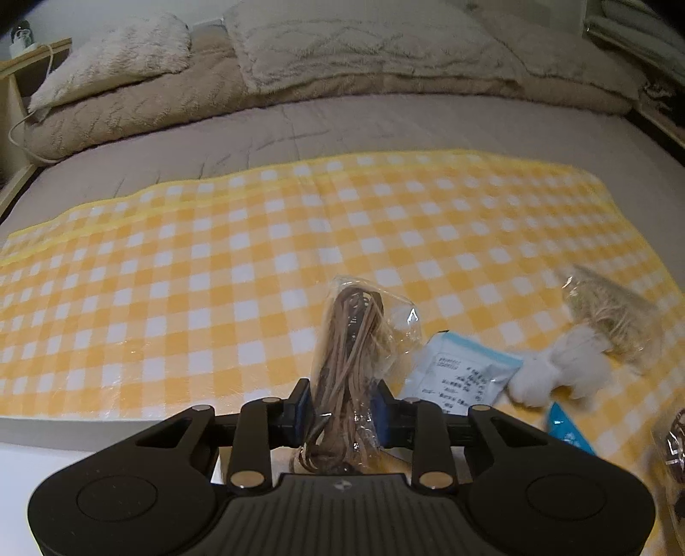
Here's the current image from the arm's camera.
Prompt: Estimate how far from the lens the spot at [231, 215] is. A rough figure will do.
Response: Approximately 12 in.

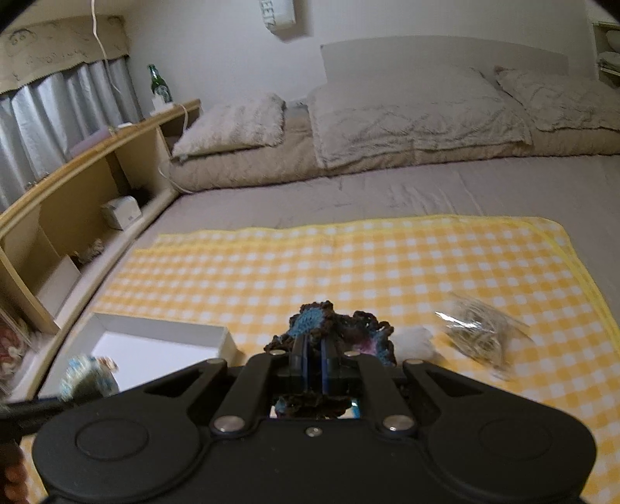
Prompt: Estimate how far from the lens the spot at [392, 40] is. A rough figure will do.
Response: Approximately 32 in.

